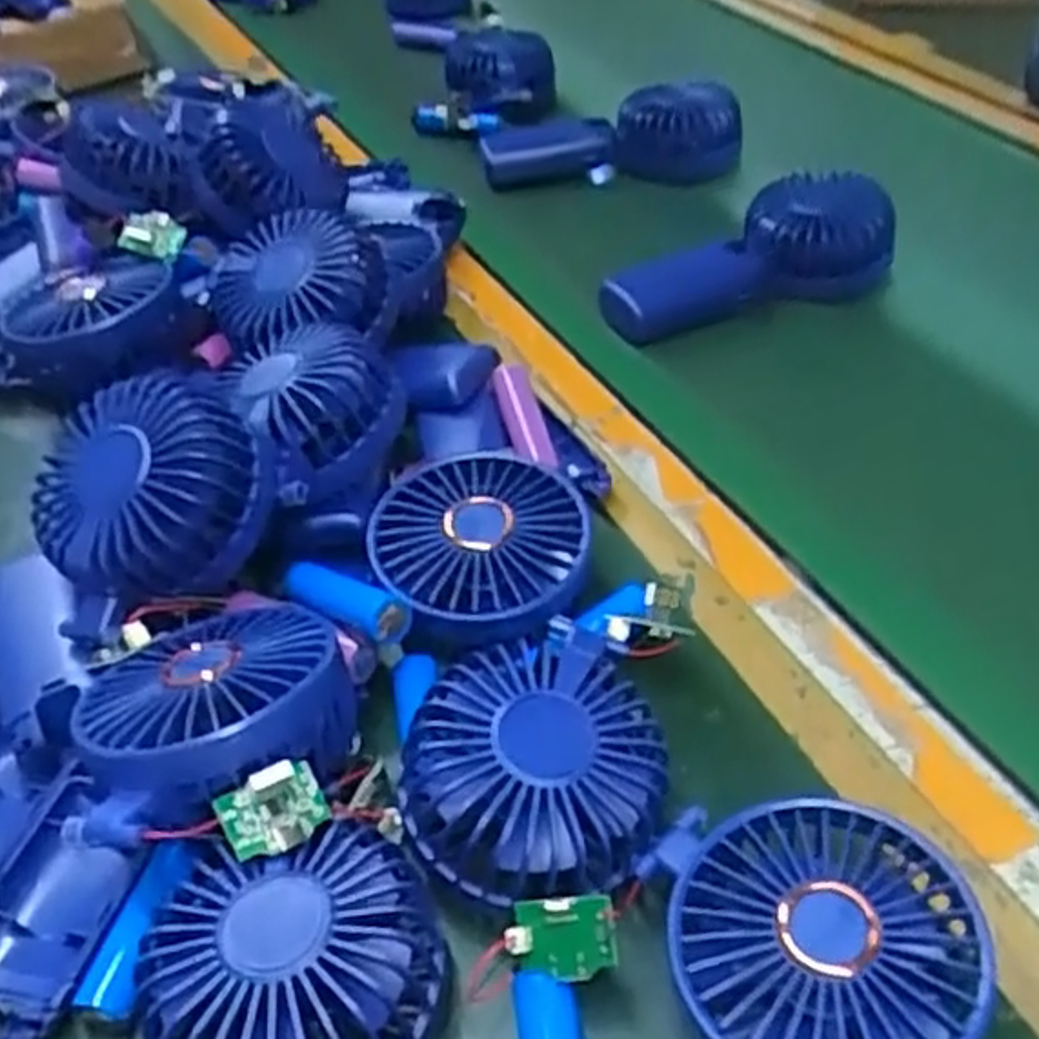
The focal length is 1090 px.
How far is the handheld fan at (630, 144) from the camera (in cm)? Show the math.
Edges: (478, 149), (743, 129)
Real size ~ 18.0 cm
Size in pixels = sqrt((743 - 478)**2 + (149 - 129)**2) = 266 px
Depth = focal length * real size / size in pixels = 1090 * 18.0 / 266 = 73.8 cm
